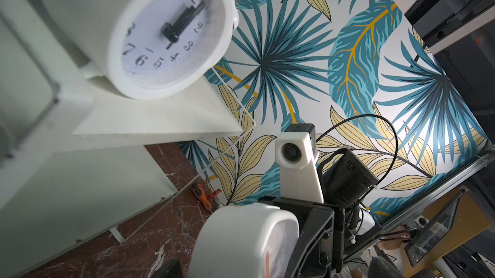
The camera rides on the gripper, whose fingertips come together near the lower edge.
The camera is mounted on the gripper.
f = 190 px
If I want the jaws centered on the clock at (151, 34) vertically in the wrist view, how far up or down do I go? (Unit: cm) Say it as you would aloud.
Ten centimetres up.
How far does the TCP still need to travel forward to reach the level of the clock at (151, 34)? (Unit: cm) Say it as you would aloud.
Seven centimetres.
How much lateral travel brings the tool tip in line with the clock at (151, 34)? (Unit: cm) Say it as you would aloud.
Seven centimetres left.
